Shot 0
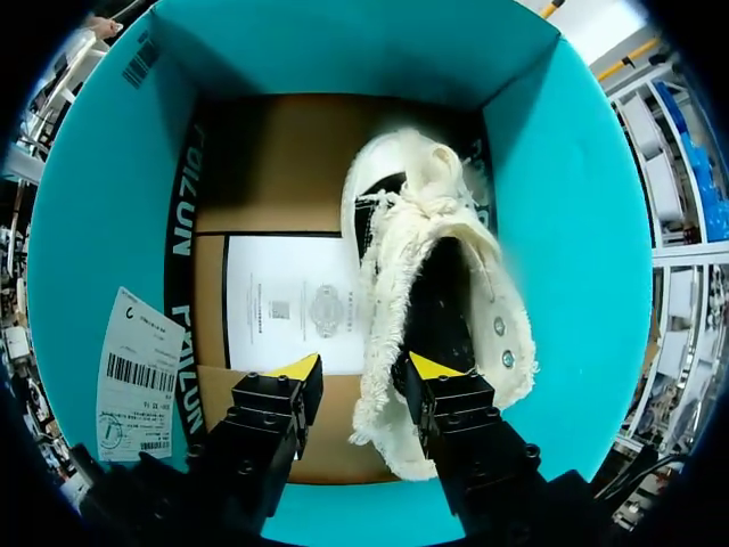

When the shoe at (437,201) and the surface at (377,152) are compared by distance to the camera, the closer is the shoe at (437,201).
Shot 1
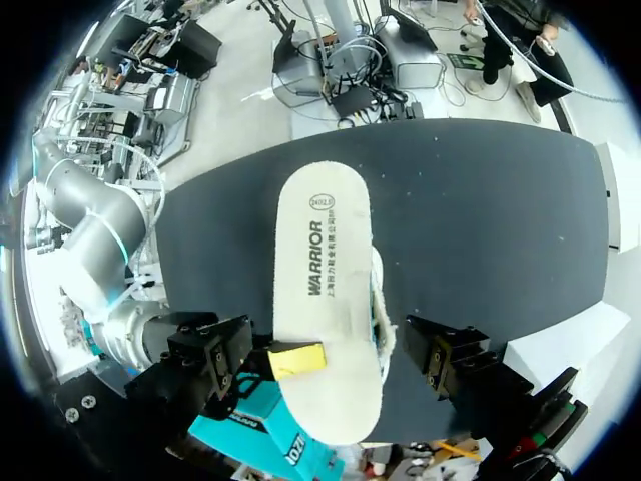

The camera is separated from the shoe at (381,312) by 0.229 metres.
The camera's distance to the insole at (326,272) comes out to 0.142 metres.
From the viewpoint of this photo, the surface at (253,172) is 0.342 metres away.
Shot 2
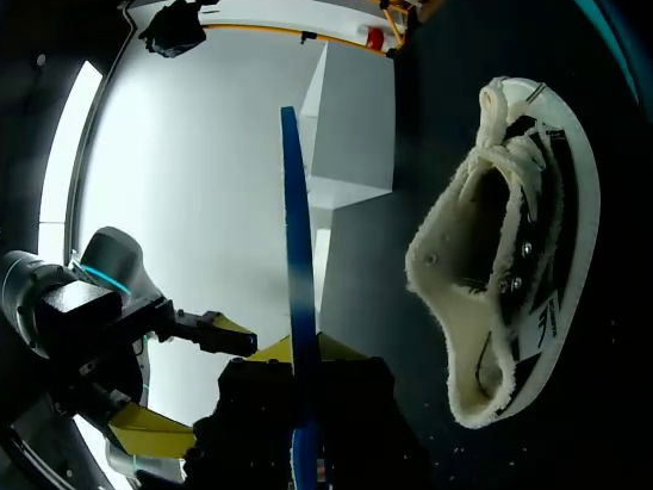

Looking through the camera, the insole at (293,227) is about 0.094 metres away.
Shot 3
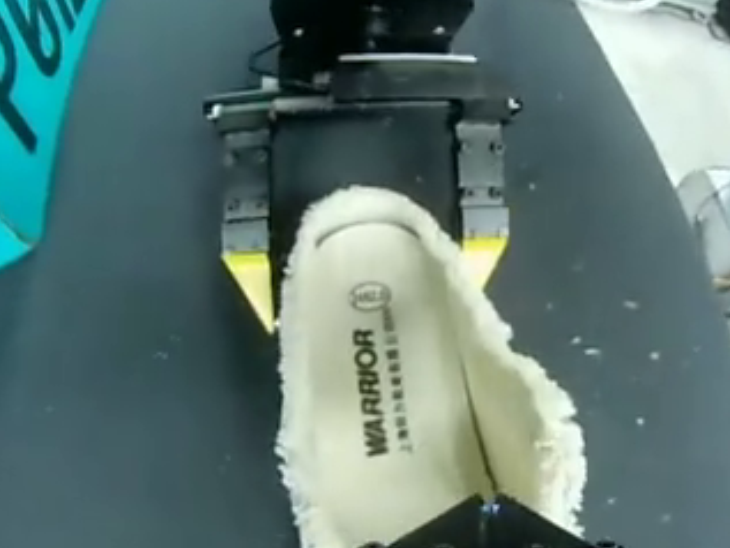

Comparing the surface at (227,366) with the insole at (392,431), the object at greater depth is the surface at (227,366).
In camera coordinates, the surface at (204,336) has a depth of 0.227 metres.
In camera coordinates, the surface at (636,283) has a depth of 0.244 metres.
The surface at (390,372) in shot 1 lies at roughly 0.313 metres from the camera.
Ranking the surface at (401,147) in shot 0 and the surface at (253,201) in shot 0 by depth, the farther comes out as the surface at (253,201) in shot 0.
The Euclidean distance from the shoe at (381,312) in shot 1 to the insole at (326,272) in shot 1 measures 0.122 metres.
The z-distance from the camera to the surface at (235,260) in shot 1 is 0.373 metres.
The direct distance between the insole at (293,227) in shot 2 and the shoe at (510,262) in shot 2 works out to 0.098 metres.
